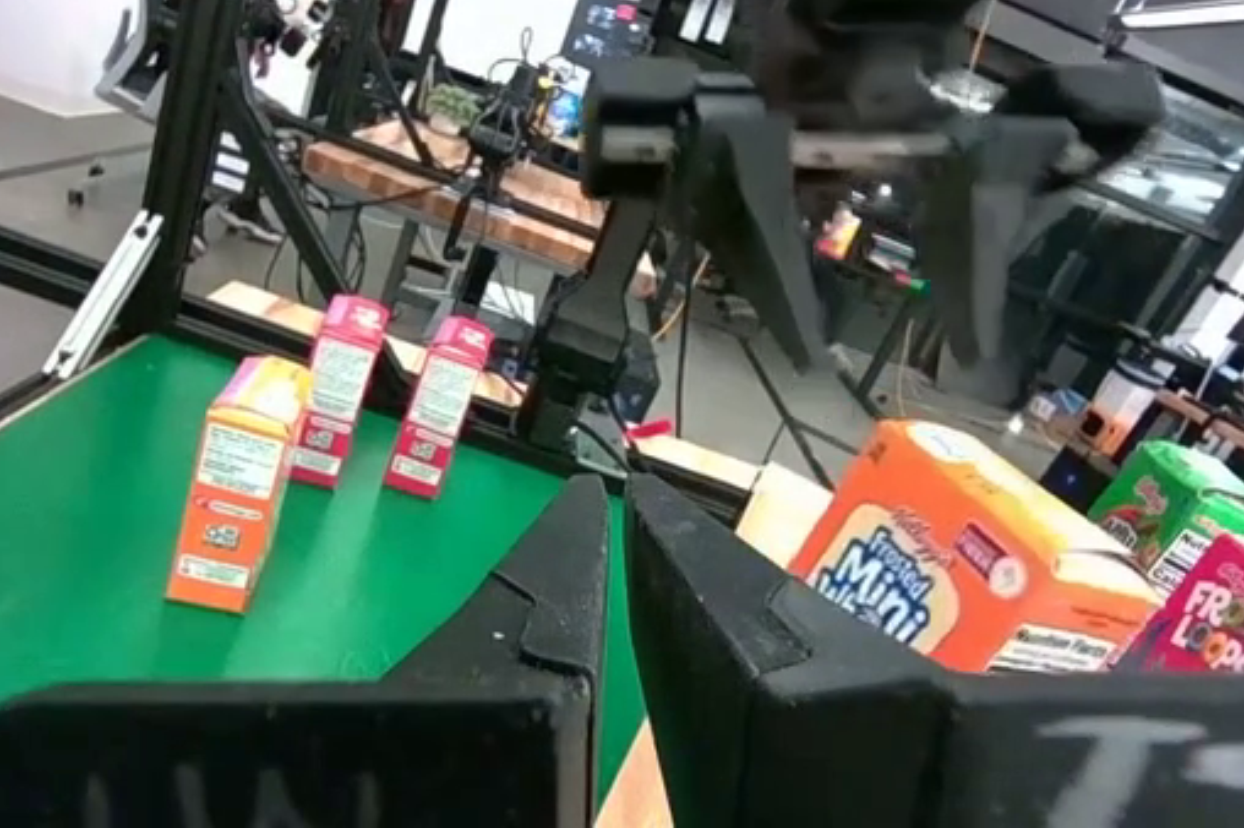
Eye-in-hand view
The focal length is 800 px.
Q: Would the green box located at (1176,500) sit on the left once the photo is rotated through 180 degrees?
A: Yes
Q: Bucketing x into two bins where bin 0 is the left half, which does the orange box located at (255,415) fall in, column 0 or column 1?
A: Column 0
